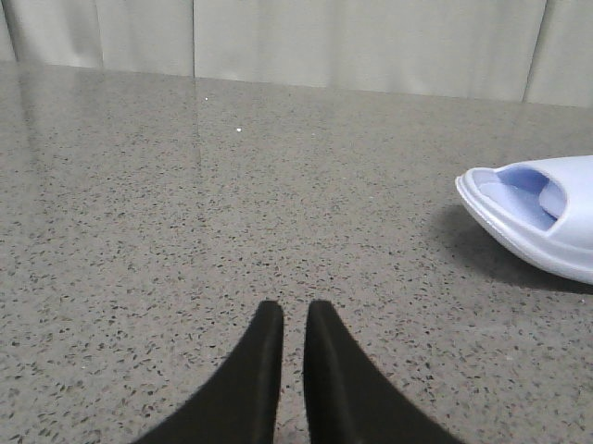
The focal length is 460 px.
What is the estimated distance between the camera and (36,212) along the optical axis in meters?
0.282

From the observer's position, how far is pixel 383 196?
33.5cm

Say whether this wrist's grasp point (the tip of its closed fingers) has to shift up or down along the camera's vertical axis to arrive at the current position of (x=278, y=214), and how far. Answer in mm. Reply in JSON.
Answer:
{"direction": "up", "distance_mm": 26}

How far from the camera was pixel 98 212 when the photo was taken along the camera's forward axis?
0.287 meters

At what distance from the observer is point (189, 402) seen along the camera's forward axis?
0.229 feet

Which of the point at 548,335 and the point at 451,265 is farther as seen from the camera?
the point at 451,265

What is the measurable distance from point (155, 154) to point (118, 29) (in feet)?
0.943

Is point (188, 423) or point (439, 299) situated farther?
point (439, 299)

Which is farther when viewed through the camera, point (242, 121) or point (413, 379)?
point (242, 121)

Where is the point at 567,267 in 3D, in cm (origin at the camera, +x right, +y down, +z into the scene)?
(13.3, 3.1, 22.7)

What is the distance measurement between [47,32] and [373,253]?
1.737 ft

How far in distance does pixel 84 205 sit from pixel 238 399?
25.7 cm

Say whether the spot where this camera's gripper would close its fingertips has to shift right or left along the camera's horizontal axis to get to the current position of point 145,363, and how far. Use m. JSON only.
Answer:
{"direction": "left", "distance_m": 0.061}

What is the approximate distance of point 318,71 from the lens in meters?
0.595

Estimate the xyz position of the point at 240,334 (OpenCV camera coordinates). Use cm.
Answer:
(-2.5, 5.8, 20.4)

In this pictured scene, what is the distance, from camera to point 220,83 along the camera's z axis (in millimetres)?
582

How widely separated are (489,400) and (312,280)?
97 millimetres

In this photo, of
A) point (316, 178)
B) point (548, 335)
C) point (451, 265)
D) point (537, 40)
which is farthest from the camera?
point (537, 40)

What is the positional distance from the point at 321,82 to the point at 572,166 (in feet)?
1.249

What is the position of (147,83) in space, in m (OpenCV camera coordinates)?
(-0.182, -0.146, 0.559)

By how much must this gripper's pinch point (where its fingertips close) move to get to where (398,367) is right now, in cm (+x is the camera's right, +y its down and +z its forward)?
(4.4, 3.7, 7.9)

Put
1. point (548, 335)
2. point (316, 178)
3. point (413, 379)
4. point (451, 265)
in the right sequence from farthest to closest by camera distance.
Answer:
1. point (316, 178)
2. point (451, 265)
3. point (548, 335)
4. point (413, 379)

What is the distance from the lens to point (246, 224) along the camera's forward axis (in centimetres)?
28.7

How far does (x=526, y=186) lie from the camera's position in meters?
0.285

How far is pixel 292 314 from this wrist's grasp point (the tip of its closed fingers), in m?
0.104

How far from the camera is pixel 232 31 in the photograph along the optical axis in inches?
22.56

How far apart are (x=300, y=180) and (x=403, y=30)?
323 millimetres
